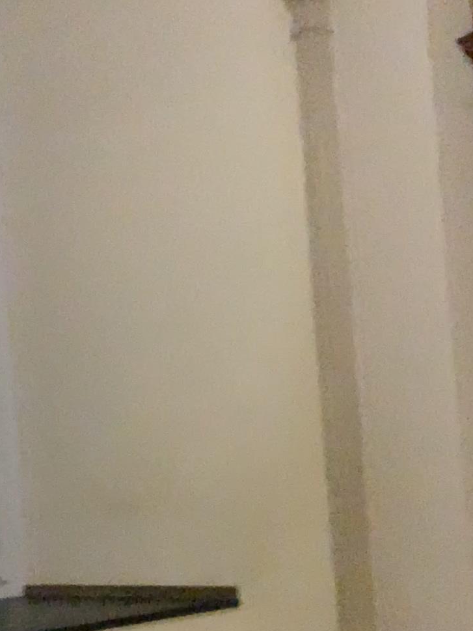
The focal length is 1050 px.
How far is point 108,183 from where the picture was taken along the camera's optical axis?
4508 mm

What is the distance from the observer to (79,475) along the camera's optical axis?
14.7ft

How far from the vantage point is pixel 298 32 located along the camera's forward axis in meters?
4.18

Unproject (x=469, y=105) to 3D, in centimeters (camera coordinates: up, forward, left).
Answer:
(74, 383, -83)

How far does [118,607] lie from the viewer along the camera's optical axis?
3966 mm

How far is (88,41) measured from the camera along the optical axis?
4.59m

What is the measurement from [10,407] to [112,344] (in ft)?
2.01

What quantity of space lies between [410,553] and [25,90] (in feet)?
8.68

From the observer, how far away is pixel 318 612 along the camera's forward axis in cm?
388

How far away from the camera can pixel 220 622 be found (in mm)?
3934

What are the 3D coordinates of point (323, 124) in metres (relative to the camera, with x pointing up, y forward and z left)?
(0.73, 4.15, -0.33)

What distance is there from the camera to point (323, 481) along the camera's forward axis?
3.94 metres

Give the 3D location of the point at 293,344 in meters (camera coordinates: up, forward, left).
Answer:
(-0.11, 3.99, -0.22)

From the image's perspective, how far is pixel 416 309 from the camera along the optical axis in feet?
12.4
